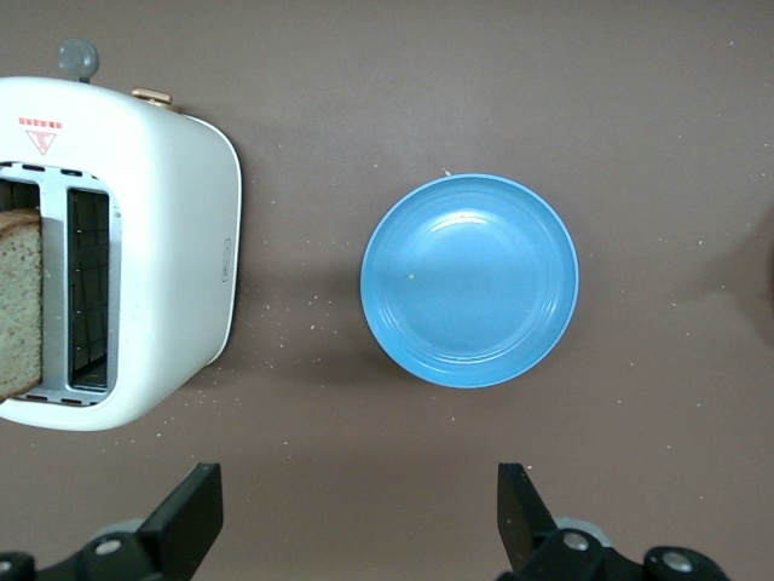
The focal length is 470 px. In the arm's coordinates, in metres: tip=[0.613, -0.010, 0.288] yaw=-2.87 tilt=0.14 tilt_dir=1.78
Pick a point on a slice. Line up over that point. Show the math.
Slice: pixel (19, 224)
Where the gripper would land: (382, 295)
Error right in the picture ≈ -0.204 m
Error up in the picture ≈ 0.082 m
Picture right, in the arm's axes = (cos(yaw), sin(yaw)) = (cos(-2.87), sin(-2.87)) = (-0.963, -0.268)
Picture up, in the arm's axes = (-sin(yaw), cos(yaw)) = (0.268, -0.963)
Move = error right * picture right + error up * picture up = -0.204 * (-0.963, -0.268) + 0.082 * (0.268, -0.963) = (0.218, -0.024) m
Target = tip + move = (0.613, -0.010) + (0.218, -0.024) = (0.831, -0.034) m
Distance to move = sqrt(0.218^2 + (-0.024)^2) = 0.219 m
Lined up to begin with (within 0.02 m)? 0.219 >= 0.02, so no
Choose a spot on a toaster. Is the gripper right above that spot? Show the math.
Toaster: pixel (133, 180)
Where the gripper would land: (382, 295)
Error right in the picture ≈ -0.142 m
Error up in the picture ≈ 0.105 m
Picture right, in the arm's axes = (cos(yaw), sin(yaw)) = (cos(-2.87), sin(-2.87)) = (-0.963, -0.268)
Picture up, in the arm's axes = (-sin(yaw), cos(yaw)) = (0.268, -0.963)
Move = error right * picture right + error up * picture up = -0.142 * (-0.963, -0.268) + 0.105 * (0.268, -0.963) = (0.165, -0.063) m
Target = tip + move = (0.613, -0.010) + (0.165, -0.063) = (0.778, -0.073) m
Distance to move = sqrt(0.165^2 + (-0.063)^2) = 0.177 m
Lined up (within 0.02 m)? 0.177 >= 0.02, so no
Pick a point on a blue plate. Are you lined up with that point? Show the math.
Blue plate: pixel (468, 275)
Where the gripper would land: (382, 295)
Error right in the picture ≈ 0.081 m
Error up in the picture ≈ 0.016 m
Picture right, in the arm's axes = (cos(yaw), sin(yaw)) = (cos(-2.87), sin(-2.87)) = (-0.963, -0.268)
Picture up, in the arm's axes = (-sin(yaw), cos(yaw)) = (0.268, -0.963)
Move = error right * picture right + error up * picture up = 0.081 * (-0.963, -0.268) + 0.016 * (0.268, -0.963) = (-0.074, -0.037) m
Target = tip + move = (0.613, -0.010) + (-0.074, -0.037) = (0.539, -0.047) m
Distance to move = sqrt((-0.074)^2 + (-0.037)^2) = 0.083 m
Lined up (within 0.02 m)? 0.083 >= 0.02, so no
